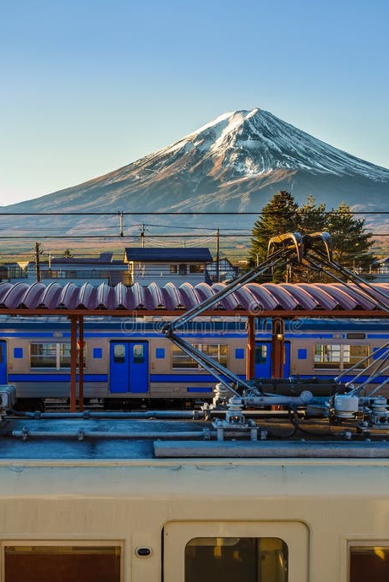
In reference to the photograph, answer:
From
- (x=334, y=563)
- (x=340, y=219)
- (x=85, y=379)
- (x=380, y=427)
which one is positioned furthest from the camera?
(x=340, y=219)

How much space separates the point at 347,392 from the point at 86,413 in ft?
7.81

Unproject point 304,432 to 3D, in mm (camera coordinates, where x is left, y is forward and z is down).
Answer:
(-853, 5166, 1099)

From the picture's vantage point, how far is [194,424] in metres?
5.59

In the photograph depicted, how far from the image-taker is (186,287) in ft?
53.2

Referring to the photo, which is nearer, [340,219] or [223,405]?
[223,405]

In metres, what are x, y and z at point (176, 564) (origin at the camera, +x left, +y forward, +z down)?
(0.12, 4.29, 1.76)

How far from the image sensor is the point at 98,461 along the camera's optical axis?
4532mm

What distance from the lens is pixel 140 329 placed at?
65.1 feet

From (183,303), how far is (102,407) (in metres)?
6.41

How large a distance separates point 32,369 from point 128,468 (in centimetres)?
1588

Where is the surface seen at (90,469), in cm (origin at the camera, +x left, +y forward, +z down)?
(69, 451, 120)

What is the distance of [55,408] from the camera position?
19.6 m

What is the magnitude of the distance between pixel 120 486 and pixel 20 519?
0.67 meters

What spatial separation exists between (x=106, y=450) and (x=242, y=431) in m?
1.00

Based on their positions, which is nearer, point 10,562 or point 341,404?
point 10,562

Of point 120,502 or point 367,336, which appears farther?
point 367,336

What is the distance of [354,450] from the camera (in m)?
4.62

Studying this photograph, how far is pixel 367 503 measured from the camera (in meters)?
4.36

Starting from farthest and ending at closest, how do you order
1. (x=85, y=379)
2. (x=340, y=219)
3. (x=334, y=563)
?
1. (x=340, y=219)
2. (x=85, y=379)
3. (x=334, y=563)

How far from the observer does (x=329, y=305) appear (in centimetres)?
1486

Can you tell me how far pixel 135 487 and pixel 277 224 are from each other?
60.6m

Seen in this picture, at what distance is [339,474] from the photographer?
4.48 m
